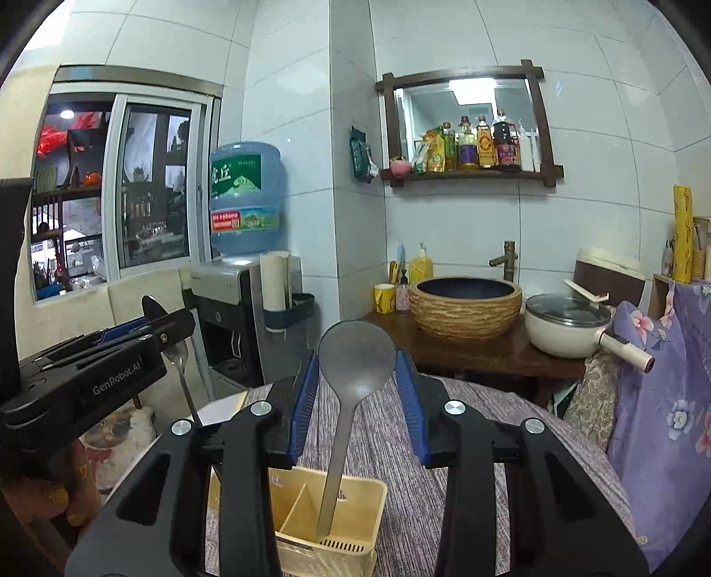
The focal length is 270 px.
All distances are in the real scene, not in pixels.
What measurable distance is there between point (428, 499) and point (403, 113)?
1.330m

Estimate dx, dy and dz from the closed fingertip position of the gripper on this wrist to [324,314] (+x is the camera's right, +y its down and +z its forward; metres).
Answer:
(-0.113, 0.060, 0.841)

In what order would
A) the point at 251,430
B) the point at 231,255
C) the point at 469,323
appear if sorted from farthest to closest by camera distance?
the point at 231,255 > the point at 469,323 > the point at 251,430

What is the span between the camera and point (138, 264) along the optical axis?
759 millimetres

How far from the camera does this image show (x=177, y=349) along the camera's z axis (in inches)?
5.71

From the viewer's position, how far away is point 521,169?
80.1 cm

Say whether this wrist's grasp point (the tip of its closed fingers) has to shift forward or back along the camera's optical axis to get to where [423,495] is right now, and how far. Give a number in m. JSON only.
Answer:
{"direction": "forward", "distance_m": 0.153}

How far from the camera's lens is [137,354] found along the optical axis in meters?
0.086

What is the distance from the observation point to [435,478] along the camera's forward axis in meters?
0.311

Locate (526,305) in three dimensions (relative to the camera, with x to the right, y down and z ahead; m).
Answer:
(0.489, 0.054, 0.674)

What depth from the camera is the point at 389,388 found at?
564 mm

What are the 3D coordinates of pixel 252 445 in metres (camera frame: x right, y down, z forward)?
(-0.028, 0.043, 0.061)

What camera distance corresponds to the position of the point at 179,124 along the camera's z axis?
0.800 m

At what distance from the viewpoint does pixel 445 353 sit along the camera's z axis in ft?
2.327

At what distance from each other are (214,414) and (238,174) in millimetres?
684

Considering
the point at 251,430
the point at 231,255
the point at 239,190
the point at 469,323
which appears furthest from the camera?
the point at 231,255

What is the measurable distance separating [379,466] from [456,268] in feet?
2.969

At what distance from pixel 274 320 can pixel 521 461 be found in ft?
2.605

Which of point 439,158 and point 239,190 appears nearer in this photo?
point 239,190

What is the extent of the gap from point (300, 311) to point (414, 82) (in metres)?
1.085

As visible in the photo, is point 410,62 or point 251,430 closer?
point 251,430

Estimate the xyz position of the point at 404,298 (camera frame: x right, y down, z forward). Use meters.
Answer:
(0.192, 0.044, 1.083)

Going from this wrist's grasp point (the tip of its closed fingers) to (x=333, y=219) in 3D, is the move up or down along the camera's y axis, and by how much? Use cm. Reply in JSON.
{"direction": "up", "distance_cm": 25.8}

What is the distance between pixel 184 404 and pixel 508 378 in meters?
1.157

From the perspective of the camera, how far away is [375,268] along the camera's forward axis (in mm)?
1137

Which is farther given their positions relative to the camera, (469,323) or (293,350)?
(293,350)

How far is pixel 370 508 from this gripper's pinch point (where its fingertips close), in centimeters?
15.7
